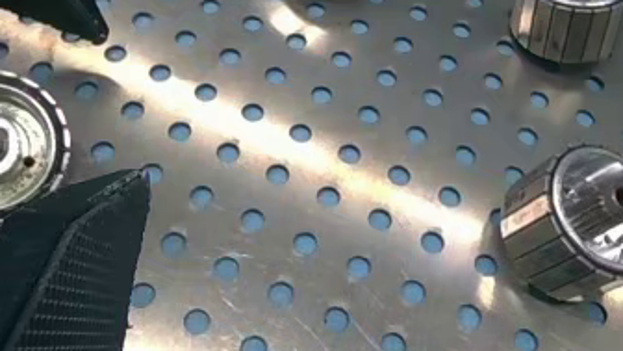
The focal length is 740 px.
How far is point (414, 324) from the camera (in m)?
0.193
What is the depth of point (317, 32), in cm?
25.0
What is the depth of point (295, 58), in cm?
24.2
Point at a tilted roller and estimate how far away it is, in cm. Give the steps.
Pixel: (579, 218)
Edges: (557, 156), (593, 298)
Apparent size = √((593 - 557)² + (298 - 156)²) = 146 px
True size ≈ 3.9 cm
Distance = focal length × true size / apparent size = 740 × 3.9 / 146 = 19.8 cm
